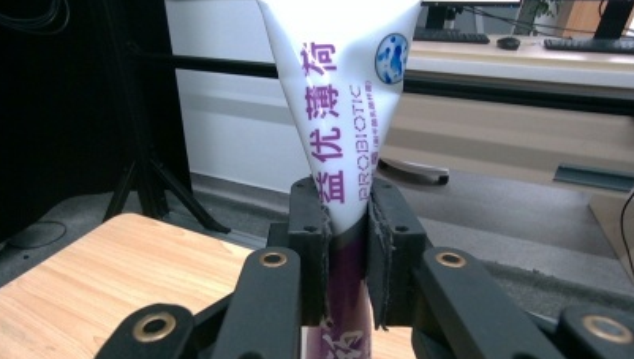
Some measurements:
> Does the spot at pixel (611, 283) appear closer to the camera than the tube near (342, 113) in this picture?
No.
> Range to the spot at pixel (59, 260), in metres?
Close to 0.442m.
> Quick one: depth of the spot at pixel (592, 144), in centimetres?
Maybe 111.8cm.
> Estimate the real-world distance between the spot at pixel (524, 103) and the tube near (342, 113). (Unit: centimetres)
The distance is about 91.5cm.
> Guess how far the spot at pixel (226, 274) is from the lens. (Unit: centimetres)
The depth is 42.8cm.
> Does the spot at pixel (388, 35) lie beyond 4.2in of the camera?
No.
